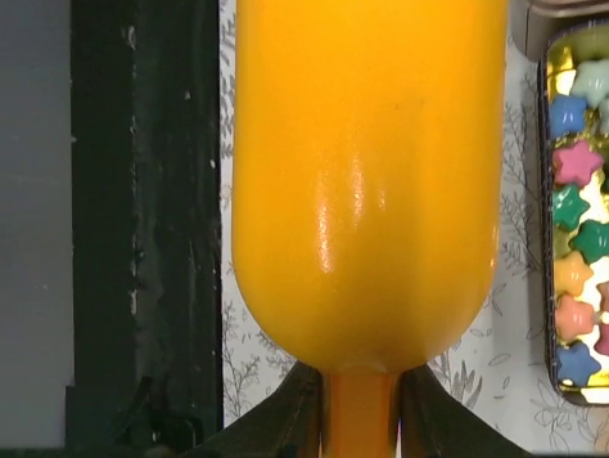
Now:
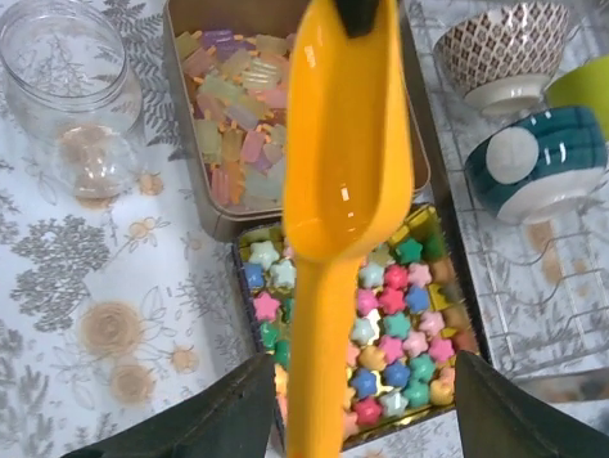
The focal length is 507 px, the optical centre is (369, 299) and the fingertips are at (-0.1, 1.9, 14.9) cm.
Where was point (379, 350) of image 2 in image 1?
out of view
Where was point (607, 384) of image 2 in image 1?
out of view
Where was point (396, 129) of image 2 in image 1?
out of view
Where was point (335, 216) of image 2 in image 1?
out of view
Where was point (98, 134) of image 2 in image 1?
out of view
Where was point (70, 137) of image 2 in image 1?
out of view
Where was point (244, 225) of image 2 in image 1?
[564, 24]
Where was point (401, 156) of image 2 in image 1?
out of view
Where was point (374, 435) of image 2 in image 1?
out of view
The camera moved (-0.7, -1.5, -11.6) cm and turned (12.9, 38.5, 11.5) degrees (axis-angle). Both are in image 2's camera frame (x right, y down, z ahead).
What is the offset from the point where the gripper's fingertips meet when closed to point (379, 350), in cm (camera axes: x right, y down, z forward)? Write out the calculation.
Match in image 1: out of view, so can't triangulate
Estimated depth ≈ 40.7 cm
Right of the camera = (x - centre x) * depth / focal length = (379 - 369) * 40.7 / 507 = 0.8 cm
Down from the camera = (y - centre y) * depth / focal length = (350 - 299) * 40.7 / 507 = 4.1 cm
Offset = (right, down, depth) - fingertips = (0.8, 4.1, 40.7) - (-0.1, 1.9, 14.9) = (0.9, 2.2, 25.8) cm
Between the fingers? no
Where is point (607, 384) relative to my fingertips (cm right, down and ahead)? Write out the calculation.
Match in image 1: out of view, so can't triangulate
Estimated depth ≈ 32.0 cm
Right of the camera ≈ 15.2 cm
Down from the camera ≈ 5.4 cm
Offset = (right, down, depth) - fingertips = (15.2, 5.4, 32.0) - (-0.1, 1.9, 14.9) = (15.3, 3.5, 17.1) cm
Between the fingers? no
